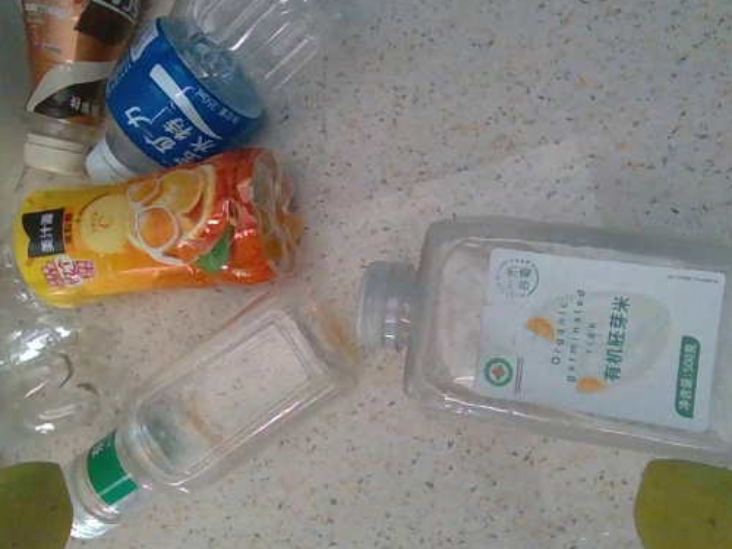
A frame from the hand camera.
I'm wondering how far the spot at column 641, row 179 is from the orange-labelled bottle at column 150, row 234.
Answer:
23.0 cm.
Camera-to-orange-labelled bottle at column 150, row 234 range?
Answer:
25.3 cm.
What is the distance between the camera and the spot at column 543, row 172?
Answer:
28.4 cm.
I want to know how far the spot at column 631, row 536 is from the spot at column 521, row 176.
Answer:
17.7 cm.
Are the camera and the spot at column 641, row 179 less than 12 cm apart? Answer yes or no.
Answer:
No.
